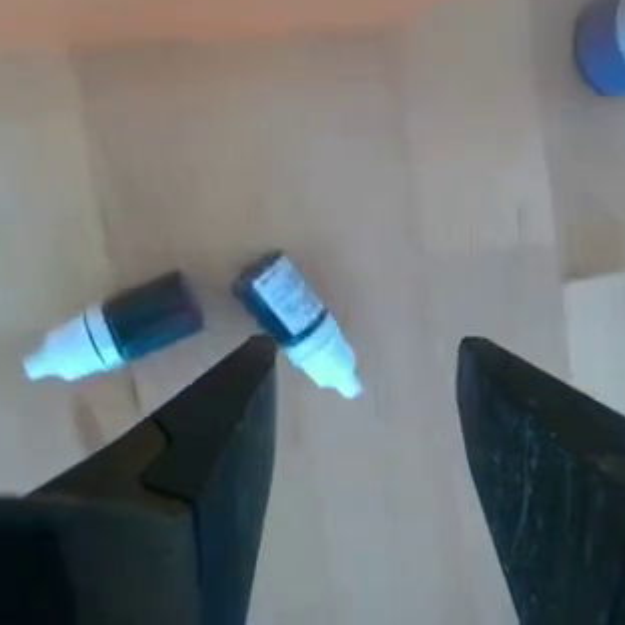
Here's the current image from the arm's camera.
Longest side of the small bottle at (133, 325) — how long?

approximately 4.8 cm

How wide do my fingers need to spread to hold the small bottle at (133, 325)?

approximately 1.7 cm

